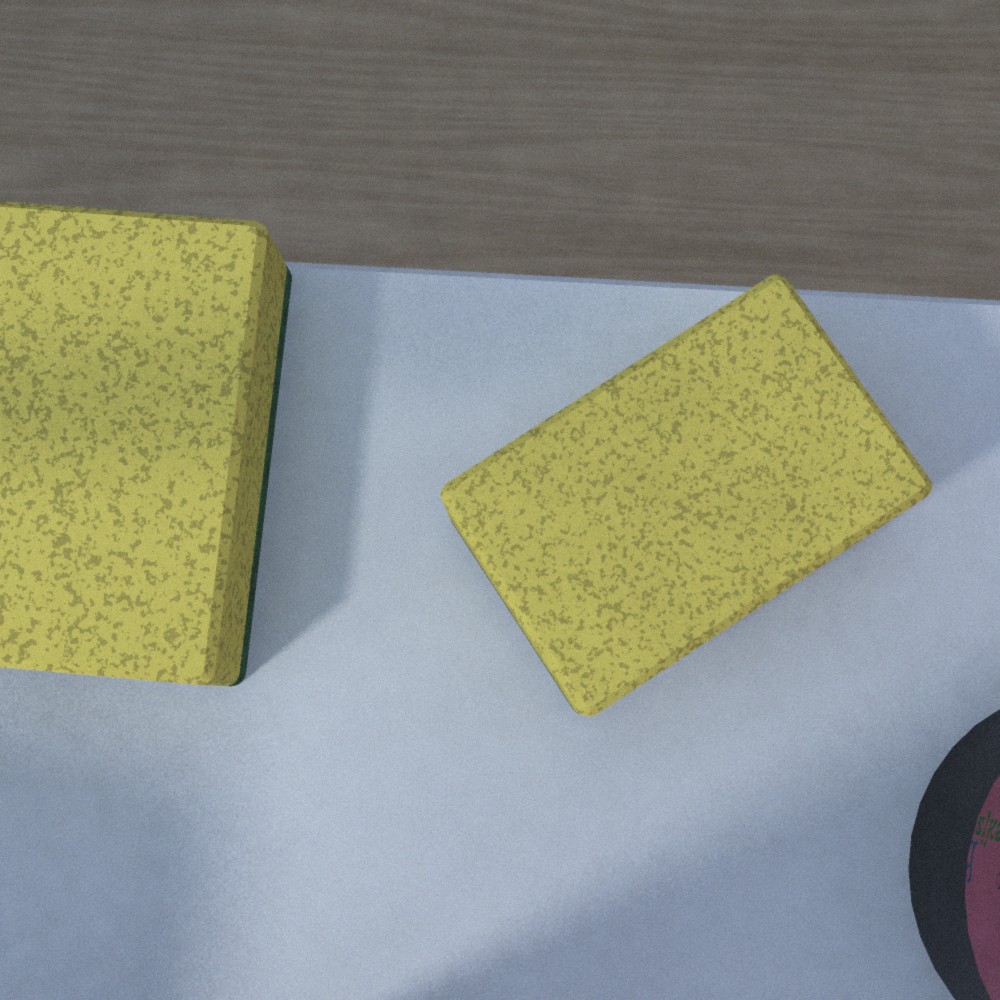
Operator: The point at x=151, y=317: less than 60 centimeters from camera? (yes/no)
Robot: yes
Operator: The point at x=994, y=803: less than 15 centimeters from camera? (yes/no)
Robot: no
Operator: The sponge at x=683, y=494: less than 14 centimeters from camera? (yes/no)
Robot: no
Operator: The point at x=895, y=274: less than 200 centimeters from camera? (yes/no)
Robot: yes
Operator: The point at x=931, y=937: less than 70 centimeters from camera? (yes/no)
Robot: yes
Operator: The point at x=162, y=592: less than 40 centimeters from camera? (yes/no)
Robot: yes
